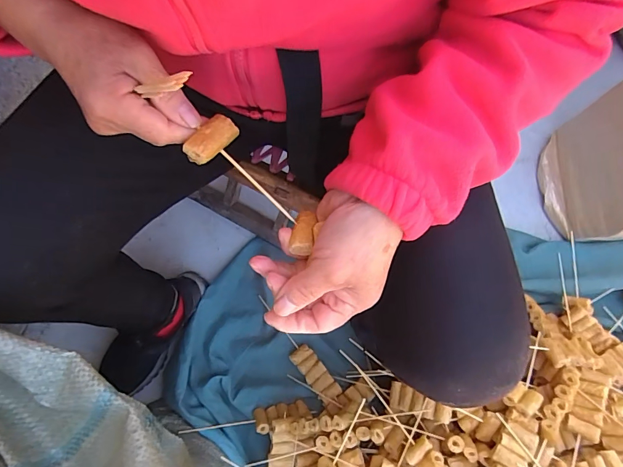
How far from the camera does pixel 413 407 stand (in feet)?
1.939

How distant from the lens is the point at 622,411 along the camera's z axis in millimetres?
595

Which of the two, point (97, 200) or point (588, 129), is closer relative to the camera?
point (97, 200)

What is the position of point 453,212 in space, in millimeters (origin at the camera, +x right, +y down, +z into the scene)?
(98, -14, 271)

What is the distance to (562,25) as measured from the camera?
26.2 centimetres

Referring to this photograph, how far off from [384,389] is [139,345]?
16.34 inches

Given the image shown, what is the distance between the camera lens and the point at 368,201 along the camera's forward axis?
257mm

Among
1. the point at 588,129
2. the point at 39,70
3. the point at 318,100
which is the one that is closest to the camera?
the point at 318,100

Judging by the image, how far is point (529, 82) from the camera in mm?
260

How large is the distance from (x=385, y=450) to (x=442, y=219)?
0.467 meters

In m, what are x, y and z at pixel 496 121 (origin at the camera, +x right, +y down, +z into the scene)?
(0.124, -0.075, 0.264)

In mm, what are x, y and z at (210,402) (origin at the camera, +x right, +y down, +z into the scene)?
(-170, 283, 647)

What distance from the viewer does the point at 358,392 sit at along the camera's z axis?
683 mm

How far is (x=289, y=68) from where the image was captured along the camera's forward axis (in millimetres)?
309

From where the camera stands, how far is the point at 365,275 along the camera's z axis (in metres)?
0.268

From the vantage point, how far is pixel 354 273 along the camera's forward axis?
266 mm

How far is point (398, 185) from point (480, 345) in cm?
14.5

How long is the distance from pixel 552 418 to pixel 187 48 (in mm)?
616

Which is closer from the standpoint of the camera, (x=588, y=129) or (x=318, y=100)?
(x=318, y=100)

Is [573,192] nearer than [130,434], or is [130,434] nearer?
[130,434]

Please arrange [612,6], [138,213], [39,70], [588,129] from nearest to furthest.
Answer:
[612,6], [138,213], [39,70], [588,129]

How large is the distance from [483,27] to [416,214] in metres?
0.141

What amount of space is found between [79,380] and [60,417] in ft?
0.205
